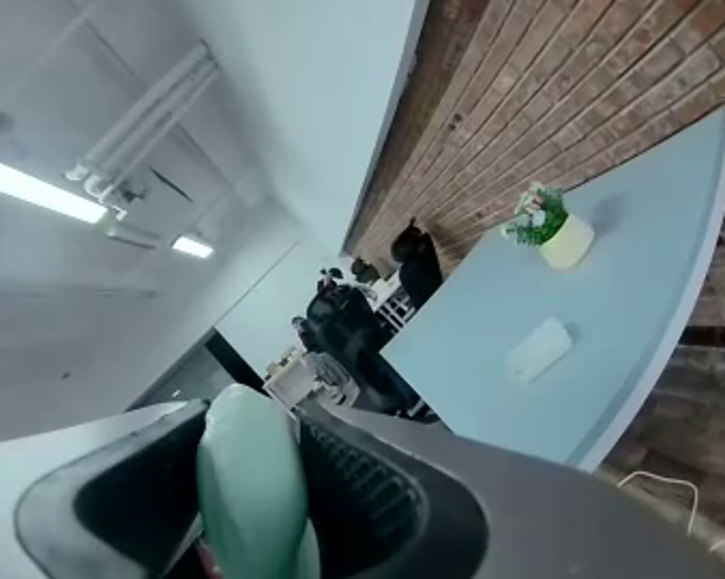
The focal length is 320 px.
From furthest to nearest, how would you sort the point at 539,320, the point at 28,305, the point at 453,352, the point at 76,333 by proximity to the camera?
the point at 76,333, the point at 28,305, the point at 453,352, the point at 539,320

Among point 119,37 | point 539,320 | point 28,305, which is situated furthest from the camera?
point 28,305

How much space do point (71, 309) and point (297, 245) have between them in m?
3.522

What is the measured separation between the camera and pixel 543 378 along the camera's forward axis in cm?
55.8

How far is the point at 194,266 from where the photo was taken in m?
4.807

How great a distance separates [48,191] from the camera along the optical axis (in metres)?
1.361

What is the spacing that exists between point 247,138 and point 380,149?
206.4 cm

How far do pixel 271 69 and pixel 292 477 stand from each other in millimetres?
1787

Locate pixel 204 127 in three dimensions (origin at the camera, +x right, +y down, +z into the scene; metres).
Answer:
(-1.453, -1.567, 2.602)

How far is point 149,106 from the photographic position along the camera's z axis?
1527mm

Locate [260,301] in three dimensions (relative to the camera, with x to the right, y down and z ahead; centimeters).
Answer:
(-159.4, 21.4, 499.3)

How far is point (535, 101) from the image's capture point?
833mm

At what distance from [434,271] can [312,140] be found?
1149mm

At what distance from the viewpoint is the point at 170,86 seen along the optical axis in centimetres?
157.6

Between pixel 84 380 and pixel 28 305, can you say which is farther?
pixel 84 380

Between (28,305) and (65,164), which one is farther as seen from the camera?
(28,305)

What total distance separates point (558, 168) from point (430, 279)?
3.982 feet

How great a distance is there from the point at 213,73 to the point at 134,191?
1.187 meters

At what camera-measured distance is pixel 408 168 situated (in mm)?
1703

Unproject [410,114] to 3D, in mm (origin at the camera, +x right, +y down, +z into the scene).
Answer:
(234, -718, 1280)

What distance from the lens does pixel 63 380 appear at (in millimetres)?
3562

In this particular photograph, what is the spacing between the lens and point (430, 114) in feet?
3.924

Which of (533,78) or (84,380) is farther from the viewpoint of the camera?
(84,380)
